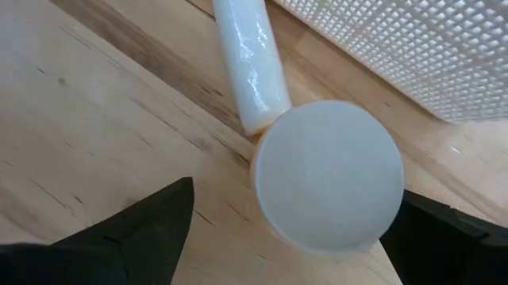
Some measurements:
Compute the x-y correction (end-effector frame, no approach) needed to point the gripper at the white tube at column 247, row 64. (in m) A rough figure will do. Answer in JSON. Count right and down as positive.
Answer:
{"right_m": -0.02, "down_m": -0.05}
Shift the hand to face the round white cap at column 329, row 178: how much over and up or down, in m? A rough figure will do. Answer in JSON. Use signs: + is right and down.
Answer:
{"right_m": 0.01, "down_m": -0.02}
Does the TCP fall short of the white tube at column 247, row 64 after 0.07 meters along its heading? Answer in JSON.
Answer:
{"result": false}
